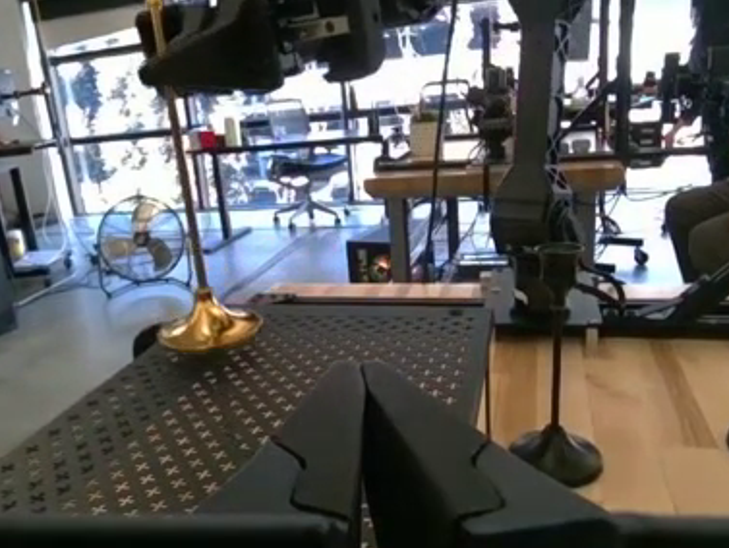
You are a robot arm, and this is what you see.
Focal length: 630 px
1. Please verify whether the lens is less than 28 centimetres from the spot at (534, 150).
No.
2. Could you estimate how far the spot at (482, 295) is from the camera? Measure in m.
0.828
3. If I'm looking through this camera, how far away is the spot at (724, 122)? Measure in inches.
94.6
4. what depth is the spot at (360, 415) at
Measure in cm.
8.3
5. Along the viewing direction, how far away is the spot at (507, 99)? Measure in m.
0.697
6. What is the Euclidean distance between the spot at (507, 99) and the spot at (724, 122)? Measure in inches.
82.1
